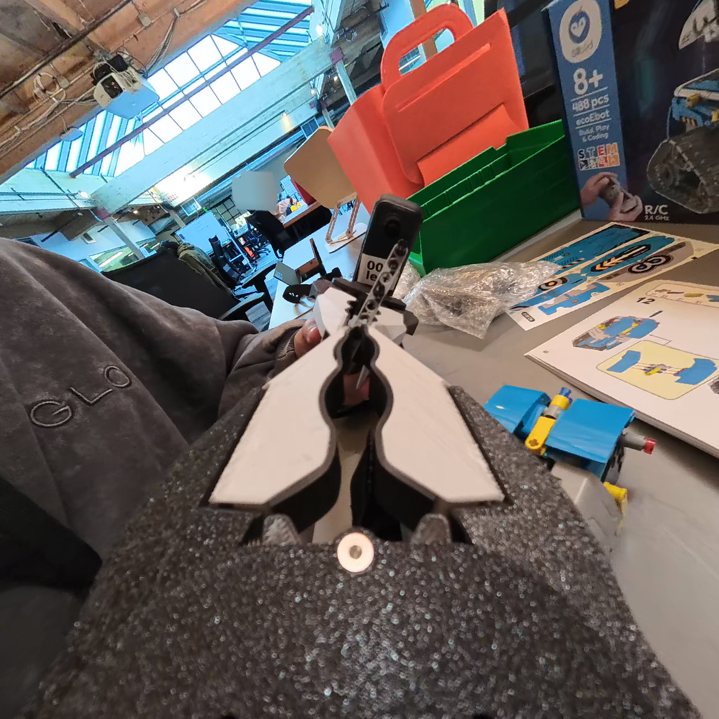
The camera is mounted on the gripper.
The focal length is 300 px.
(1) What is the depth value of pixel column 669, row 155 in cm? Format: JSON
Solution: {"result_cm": 27.9}
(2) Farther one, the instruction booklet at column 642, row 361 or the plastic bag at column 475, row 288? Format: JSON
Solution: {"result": "plastic bag"}
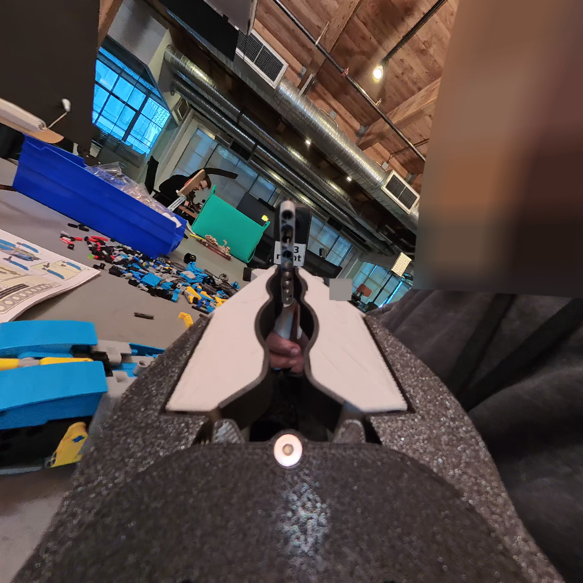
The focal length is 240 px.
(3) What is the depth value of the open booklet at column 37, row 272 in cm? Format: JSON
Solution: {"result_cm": 27.3}
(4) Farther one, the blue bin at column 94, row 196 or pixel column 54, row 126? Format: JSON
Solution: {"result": "blue bin at column 94, row 196"}
